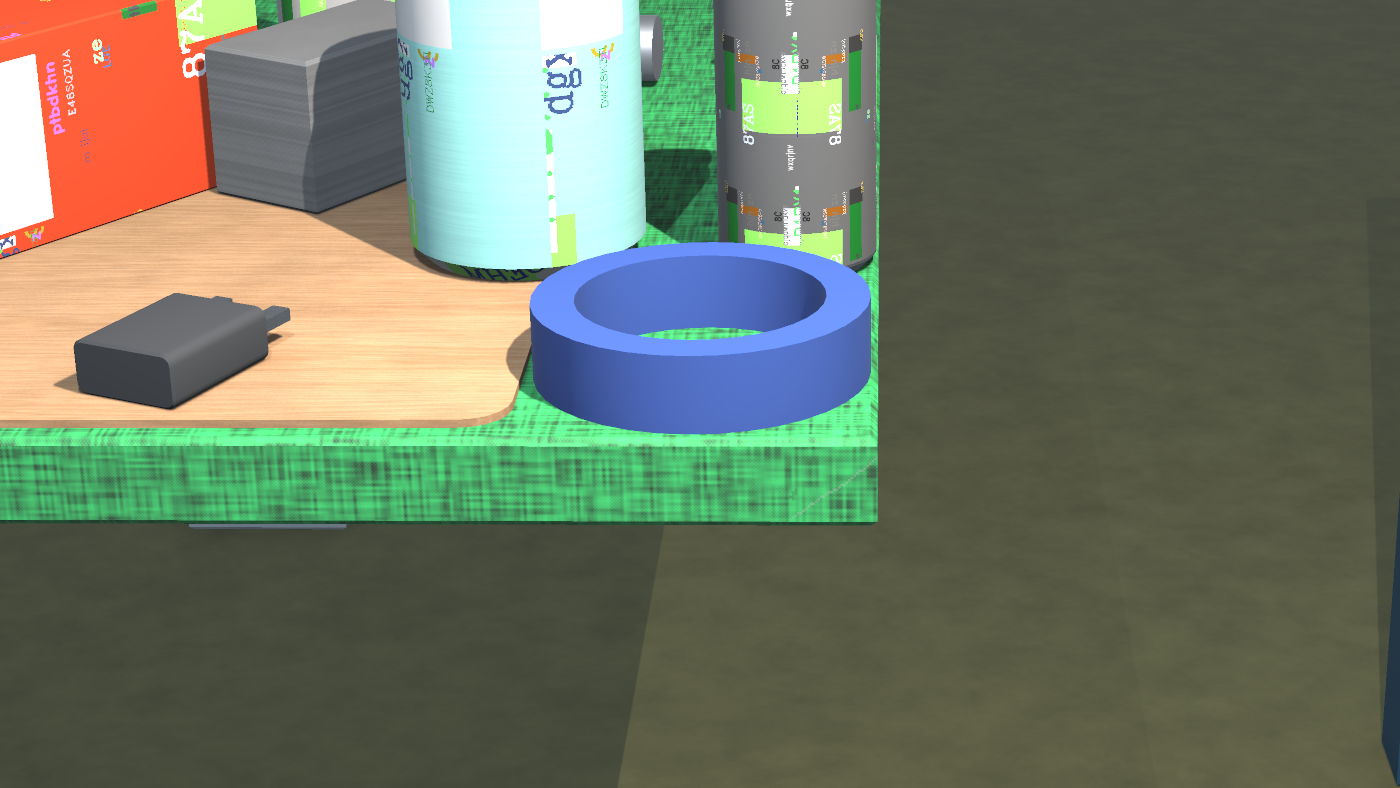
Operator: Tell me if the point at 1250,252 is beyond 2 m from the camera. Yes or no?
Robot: yes
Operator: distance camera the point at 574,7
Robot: 0.89 m
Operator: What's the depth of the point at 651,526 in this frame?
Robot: 3.00 m
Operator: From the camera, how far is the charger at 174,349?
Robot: 0.82 m
